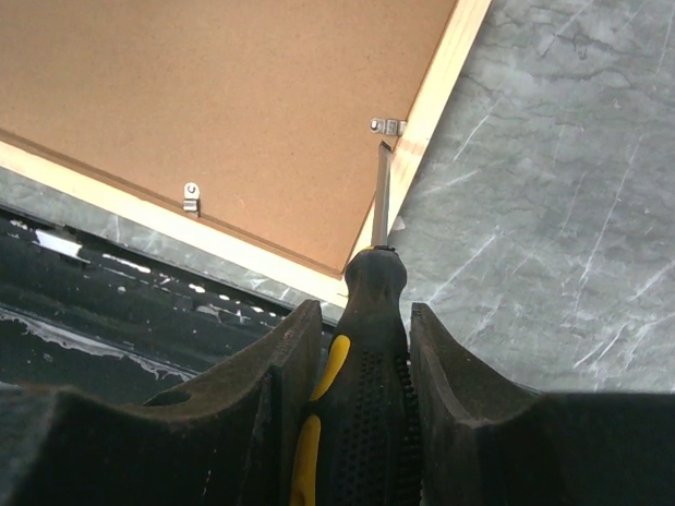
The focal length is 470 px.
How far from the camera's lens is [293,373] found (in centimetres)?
11.0

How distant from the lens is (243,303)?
0.310 metres

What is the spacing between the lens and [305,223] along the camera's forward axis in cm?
28.1

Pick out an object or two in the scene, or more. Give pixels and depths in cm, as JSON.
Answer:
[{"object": "small metal clip", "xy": [387, 125], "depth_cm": 25.9}, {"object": "black-and-yellow screwdriver", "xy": [365, 364], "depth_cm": 11.6}]

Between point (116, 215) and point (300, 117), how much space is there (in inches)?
5.29

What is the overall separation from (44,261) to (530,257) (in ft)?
1.009

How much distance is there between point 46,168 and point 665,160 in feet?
1.147

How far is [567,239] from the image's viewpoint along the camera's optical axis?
267 millimetres

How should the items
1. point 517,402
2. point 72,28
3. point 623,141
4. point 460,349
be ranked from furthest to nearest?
point 72,28
point 623,141
point 460,349
point 517,402

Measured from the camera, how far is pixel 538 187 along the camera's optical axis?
10.28 inches

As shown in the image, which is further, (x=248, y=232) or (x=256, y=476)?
(x=248, y=232)

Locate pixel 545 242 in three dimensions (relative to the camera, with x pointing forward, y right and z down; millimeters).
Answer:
(269, 123, -6)

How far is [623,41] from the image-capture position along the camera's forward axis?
0.768ft

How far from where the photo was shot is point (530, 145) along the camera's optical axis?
0.839ft

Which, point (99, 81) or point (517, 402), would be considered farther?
point (99, 81)

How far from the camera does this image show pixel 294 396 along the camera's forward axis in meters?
0.111

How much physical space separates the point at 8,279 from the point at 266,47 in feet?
0.755

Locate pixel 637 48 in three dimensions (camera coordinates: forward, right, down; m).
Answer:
(0.234, 0.158, -0.108)
